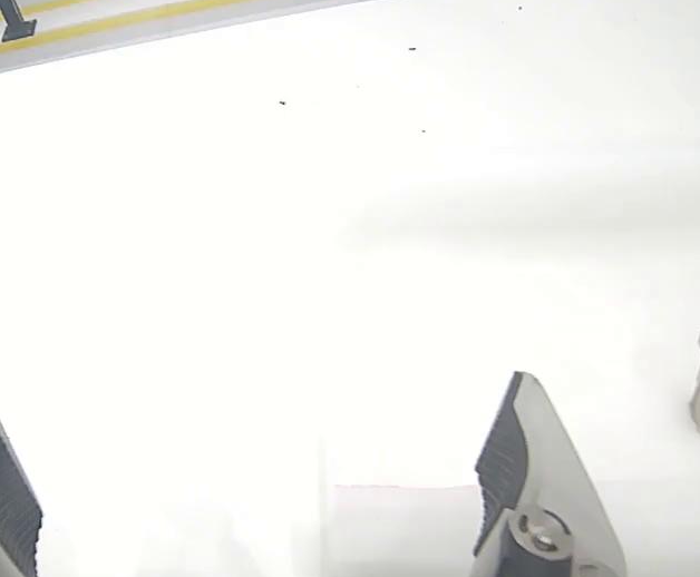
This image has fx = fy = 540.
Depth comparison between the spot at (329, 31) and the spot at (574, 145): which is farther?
spot at (329, 31)
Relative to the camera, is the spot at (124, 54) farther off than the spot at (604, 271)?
Yes.
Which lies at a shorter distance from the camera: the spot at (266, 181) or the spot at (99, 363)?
spot at (99, 363)
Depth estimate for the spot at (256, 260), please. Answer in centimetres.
25.2
